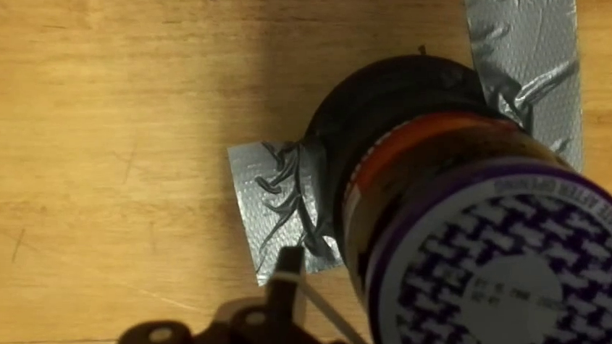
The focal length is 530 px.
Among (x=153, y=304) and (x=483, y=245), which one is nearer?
(x=483, y=245)

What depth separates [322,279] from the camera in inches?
10.28

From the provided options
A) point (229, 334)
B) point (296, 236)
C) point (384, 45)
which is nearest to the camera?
point (229, 334)

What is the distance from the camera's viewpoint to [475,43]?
0.232 metres

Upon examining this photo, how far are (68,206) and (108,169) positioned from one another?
27 millimetres

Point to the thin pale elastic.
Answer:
[339, 319]

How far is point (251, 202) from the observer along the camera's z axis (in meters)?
0.253

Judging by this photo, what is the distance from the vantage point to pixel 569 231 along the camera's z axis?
0.396ft

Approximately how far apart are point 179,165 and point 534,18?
0.172 metres

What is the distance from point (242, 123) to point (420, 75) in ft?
0.269

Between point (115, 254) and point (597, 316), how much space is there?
213mm

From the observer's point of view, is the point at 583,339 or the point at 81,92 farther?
the point at 81,92

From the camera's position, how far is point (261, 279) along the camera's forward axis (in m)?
0.262

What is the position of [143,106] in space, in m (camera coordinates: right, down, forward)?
(-0.071, -0.029, 0.244)

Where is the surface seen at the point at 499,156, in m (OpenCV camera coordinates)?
(0.047, -0.004, 0.126)

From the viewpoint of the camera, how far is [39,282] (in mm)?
266

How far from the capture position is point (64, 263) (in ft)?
0.866

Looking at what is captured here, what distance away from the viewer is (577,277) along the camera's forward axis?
0.123m
